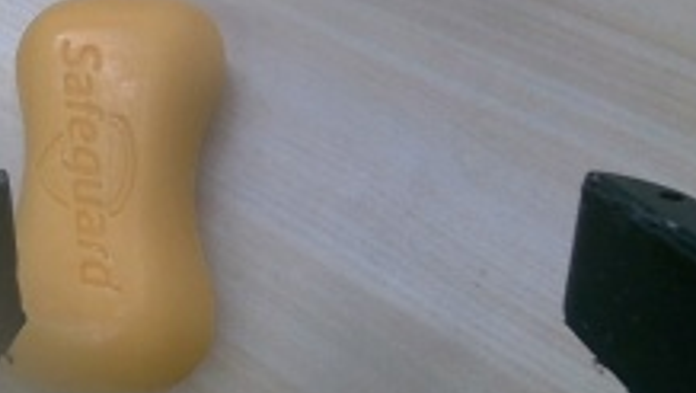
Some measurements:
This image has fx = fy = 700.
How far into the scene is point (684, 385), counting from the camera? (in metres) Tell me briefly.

0.085 m, roughly.

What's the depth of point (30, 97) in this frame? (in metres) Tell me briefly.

Estimated at 0.146 m.

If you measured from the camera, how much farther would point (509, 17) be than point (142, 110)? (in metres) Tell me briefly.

0.042 m behind.

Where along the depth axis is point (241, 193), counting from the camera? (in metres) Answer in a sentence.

Point (241, 193) sits about 0.174 m away.

